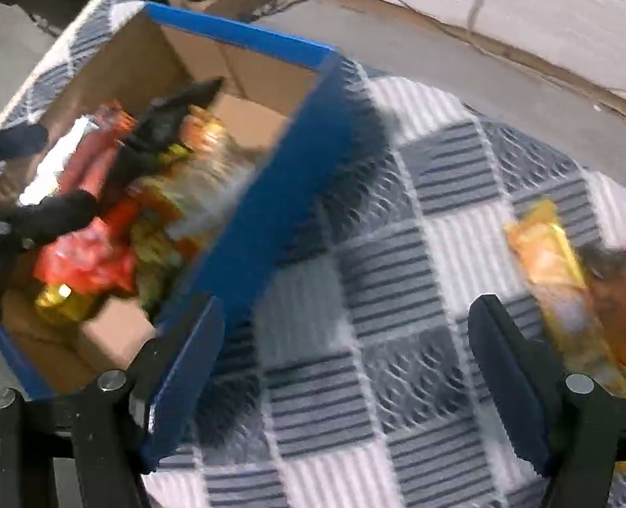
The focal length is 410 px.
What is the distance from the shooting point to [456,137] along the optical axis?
303 millimetres

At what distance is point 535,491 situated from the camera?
0.24 m

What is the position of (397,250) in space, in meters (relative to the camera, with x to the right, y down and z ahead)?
(0.061, -0.002, 0.293)

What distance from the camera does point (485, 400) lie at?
0.877 feet

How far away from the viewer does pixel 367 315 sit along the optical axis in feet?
0.93

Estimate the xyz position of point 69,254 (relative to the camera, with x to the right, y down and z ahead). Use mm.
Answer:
(-196, 7, 288)

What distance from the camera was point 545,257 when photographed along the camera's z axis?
0.25m

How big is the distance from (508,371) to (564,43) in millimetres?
824

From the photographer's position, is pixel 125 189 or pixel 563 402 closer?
pixel 563 402

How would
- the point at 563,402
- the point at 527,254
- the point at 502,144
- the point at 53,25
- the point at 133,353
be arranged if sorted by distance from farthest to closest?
1. the point at 53,25
2. the point at 133,353
3. the point at 502,144
4. the point at 527,254
5. the point at 563,402

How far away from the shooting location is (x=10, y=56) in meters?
1.17

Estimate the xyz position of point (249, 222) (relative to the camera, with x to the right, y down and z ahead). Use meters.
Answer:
(-0.037, -0.018, 0.240)

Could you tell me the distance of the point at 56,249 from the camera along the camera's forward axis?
11.47 inches

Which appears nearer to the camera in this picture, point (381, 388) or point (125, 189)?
point (125, 189)

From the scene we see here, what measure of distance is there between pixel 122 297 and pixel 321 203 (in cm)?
19.6

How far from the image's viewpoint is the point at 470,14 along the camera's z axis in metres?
0.71

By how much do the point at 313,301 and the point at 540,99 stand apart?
2.332ft

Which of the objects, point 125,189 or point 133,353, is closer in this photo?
point 125,189

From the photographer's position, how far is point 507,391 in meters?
0.08

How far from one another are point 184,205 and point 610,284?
0.850 feet

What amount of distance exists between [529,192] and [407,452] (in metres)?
0.22

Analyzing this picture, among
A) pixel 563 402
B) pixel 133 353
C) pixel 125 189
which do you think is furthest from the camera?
pixel 133 353

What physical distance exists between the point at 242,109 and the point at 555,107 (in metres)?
0.67
